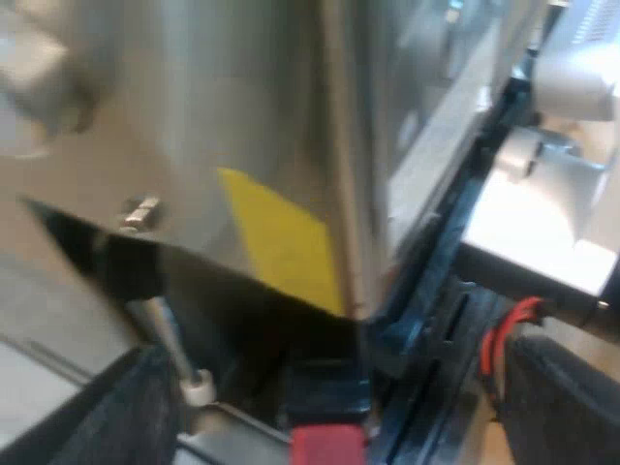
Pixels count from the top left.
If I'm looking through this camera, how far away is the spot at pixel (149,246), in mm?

212 mm

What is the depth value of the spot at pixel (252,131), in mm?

109 mm

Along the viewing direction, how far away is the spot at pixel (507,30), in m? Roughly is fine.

0.17 m

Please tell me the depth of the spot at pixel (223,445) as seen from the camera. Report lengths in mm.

304 mm

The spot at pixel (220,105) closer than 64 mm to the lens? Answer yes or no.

No

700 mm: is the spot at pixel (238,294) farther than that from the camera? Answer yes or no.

No

